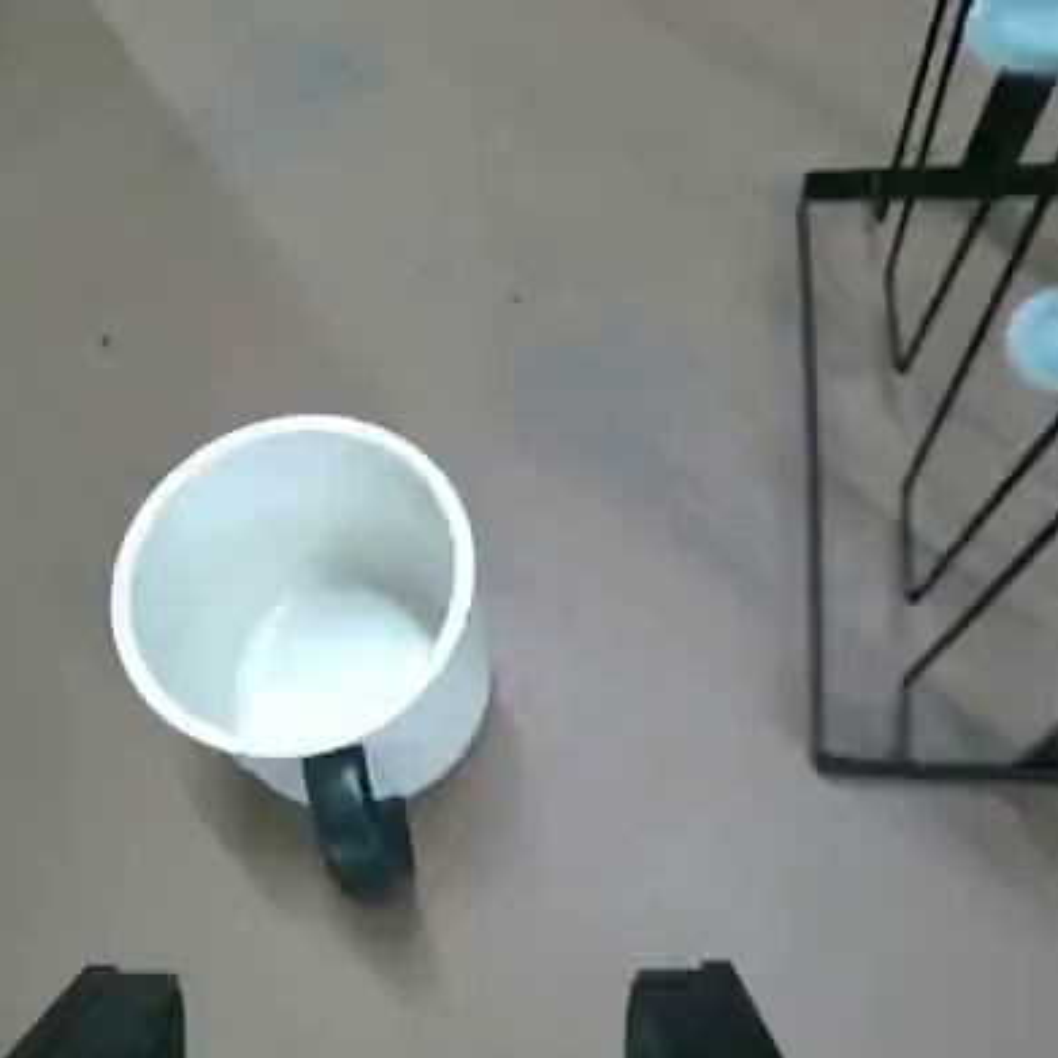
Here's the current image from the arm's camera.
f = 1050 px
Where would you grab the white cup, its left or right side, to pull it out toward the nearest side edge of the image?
left
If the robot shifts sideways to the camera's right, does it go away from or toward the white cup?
away from
